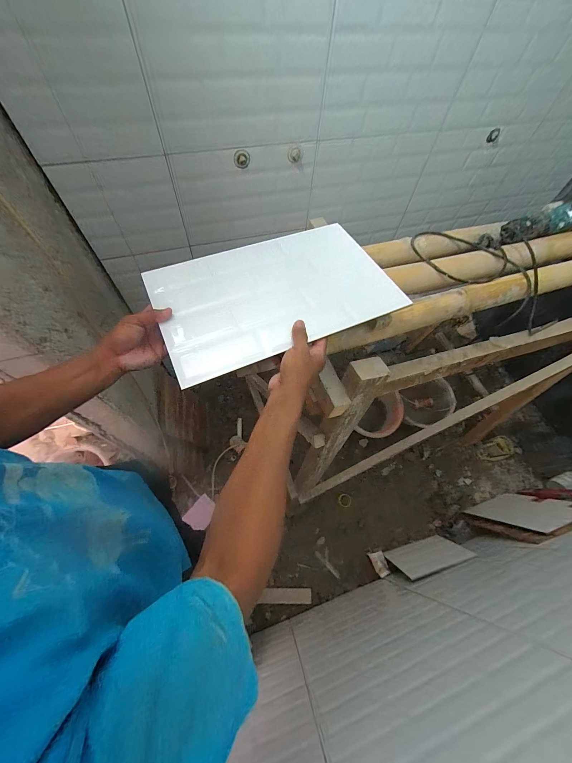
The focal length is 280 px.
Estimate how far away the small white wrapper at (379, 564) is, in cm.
113.1
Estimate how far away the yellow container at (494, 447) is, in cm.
137.9
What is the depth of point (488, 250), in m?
0.662
